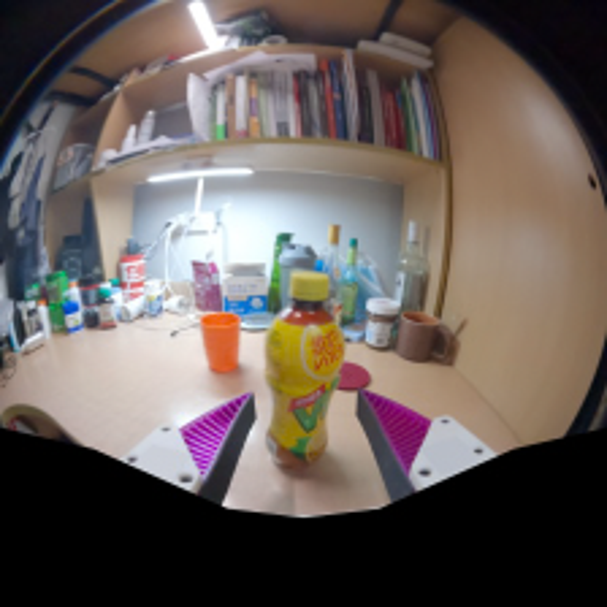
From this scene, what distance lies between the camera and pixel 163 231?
27.97 inches

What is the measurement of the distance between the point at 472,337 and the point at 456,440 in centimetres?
43.6

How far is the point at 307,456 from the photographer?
19.9 centimetres

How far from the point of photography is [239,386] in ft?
1.20

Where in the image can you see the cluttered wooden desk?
(109,380)

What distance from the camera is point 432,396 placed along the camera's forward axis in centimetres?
34.9

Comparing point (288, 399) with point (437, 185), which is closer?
point (288, 399)

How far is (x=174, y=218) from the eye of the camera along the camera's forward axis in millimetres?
773

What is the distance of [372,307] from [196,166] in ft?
1.84

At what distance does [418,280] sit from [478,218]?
234 millimetres

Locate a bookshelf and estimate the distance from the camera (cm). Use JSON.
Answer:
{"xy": [299, 109], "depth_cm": 43.1}

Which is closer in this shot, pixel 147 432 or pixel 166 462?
pixel 166 462

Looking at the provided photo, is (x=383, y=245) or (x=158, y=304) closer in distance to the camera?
(x=158, y=304)

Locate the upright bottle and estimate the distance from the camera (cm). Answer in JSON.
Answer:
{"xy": [304, 367], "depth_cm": 17.0}

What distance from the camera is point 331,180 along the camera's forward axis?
0.78m

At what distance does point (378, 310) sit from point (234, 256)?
0.57 m

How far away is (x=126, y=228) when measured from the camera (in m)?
0.66

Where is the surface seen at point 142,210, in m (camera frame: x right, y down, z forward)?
(-0.700, -0.396, 0.779)

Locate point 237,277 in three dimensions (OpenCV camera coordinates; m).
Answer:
(-0.181, -0.065, 0.614)

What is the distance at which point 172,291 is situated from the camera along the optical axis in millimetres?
729
